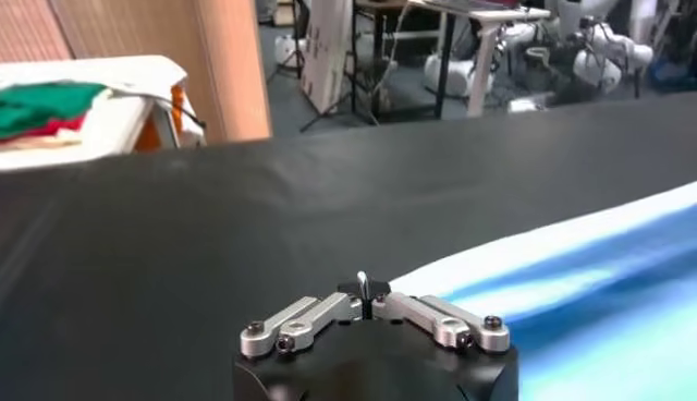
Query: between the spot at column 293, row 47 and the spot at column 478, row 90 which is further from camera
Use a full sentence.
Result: Between the spot at column 293, row 47 and the spot at column 478, row 90, the object deeper in the scene is the spot at column 293, row 47.
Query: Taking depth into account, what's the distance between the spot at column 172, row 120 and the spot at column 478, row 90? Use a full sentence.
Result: The spot at column 478, row 90 lies at a distance from the spot at column 172, row 120 of about 56.2 inches.
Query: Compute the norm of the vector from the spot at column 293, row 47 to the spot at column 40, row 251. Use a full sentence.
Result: The spot at column 293, row 47 and the spot at column 40, row 251 are 134.1 inches apart.
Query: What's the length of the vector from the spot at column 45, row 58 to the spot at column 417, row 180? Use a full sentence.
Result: The direct distance between the spot at column 45, row 58 and the spot at column 417, row 180 works out to 63.3 inches.
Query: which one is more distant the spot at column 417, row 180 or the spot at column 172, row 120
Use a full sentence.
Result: Seen from the camera, of the spot at column 417, row 180 and the spot at column 172, row 120 the further one is the spot at column 172, row 120.
